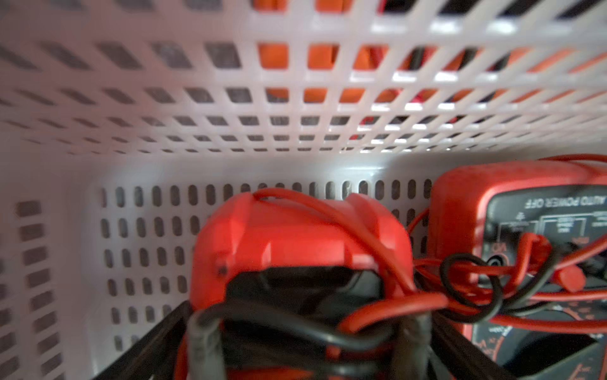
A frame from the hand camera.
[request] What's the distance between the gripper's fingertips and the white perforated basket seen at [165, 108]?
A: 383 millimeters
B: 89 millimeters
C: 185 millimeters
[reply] B: 89 millimeters
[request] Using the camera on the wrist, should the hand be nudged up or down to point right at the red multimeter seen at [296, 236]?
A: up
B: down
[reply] A: up
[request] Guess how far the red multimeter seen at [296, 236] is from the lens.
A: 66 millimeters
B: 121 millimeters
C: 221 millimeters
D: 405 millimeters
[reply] A: 66 millimeters
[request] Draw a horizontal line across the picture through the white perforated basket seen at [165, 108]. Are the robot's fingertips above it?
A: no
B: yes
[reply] A: no
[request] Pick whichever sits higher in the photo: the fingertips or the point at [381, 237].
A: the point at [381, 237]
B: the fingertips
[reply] A: the point at [381, 237]
